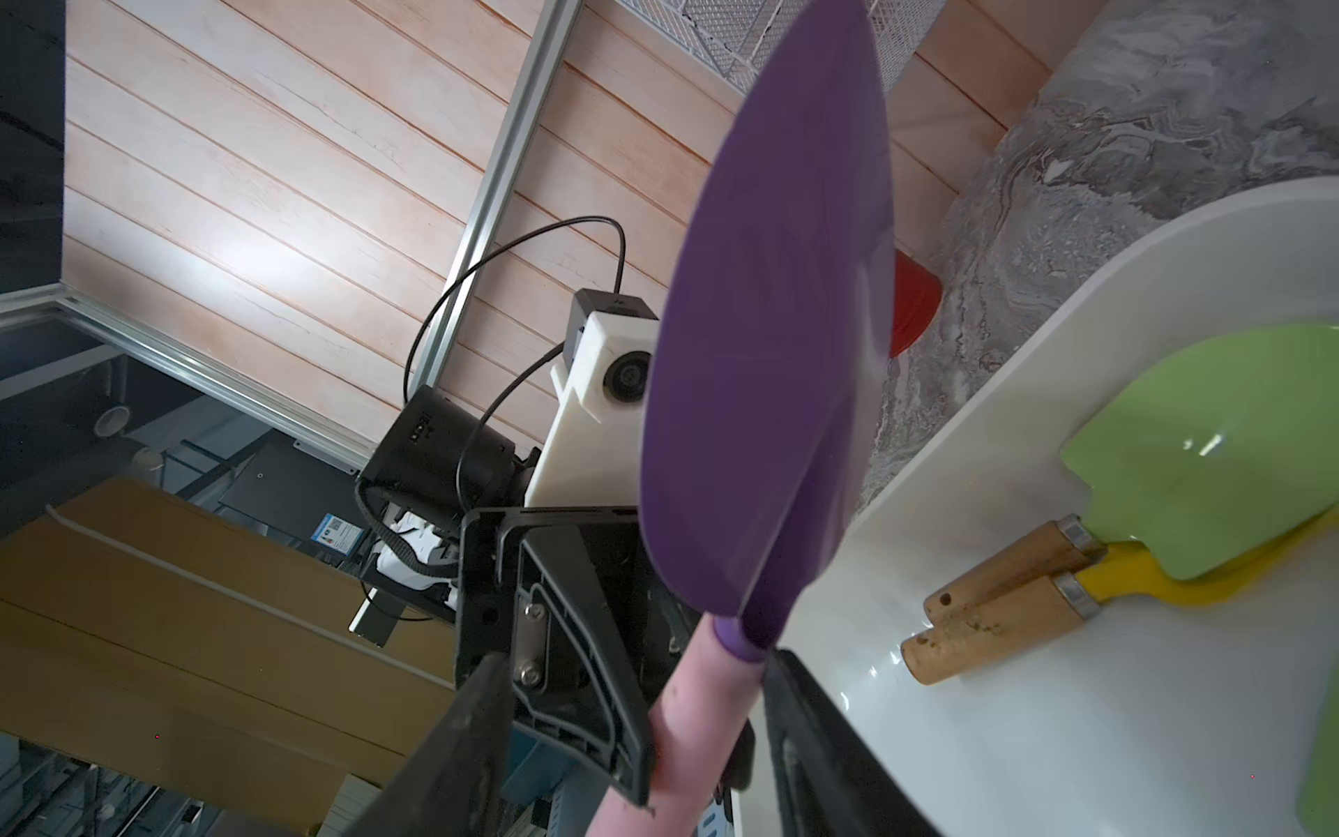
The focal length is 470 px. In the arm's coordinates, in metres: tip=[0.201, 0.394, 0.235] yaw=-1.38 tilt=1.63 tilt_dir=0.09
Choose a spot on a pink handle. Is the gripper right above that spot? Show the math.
Pink handle: pixel (699, 713)
Where the gripper would land: (701, 706)
Gap right in the picture: about -0.003 m
Gap up in the picture: about 0.001 m
Picture right, in the arm's axes = (cos(yaw), sin(yaw)) = (cos(-1.38), sin(-1.38)) = (0.190, -0.982)
Picture up, in the arm's axes = (-sin(yaw), cos(yaw)) = (0.982, 0.190)
Move = gap right * picture right + gap up * picture up = -0.003 * (0.190, -0.982) + 0.001 * (0.982, 0.190) = (0.000, 0.003) m
New position = tip + move = (0.201, 0.394) + (0.000, 0.003) = (0.201, 0.397) m
Distance to move = sqrt(0.000^2 + 0.003^2) = 0.003 m
Lined up (within 0.02 m)? 0.003 < 0.02, so yes
